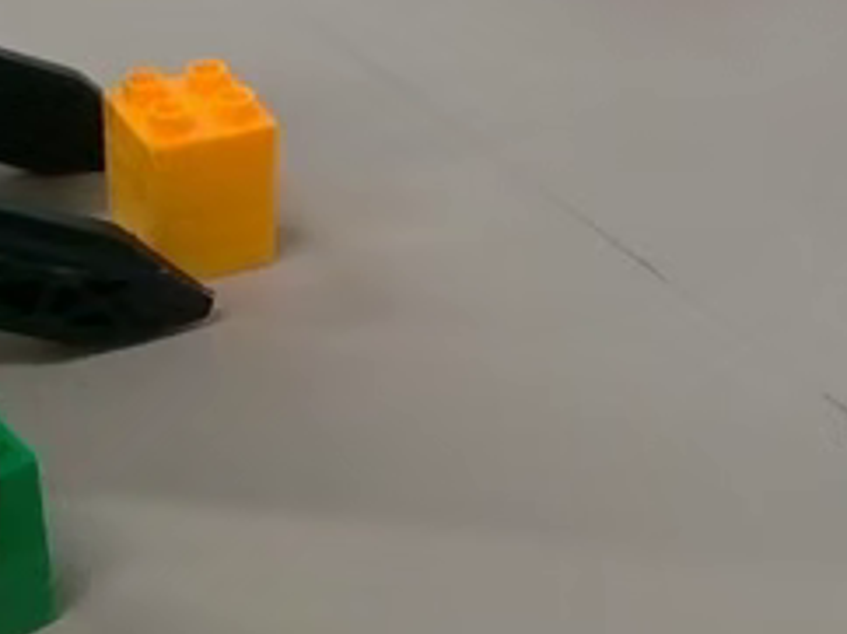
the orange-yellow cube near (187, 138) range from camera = 30 centimeters
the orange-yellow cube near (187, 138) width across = 4 centimeters
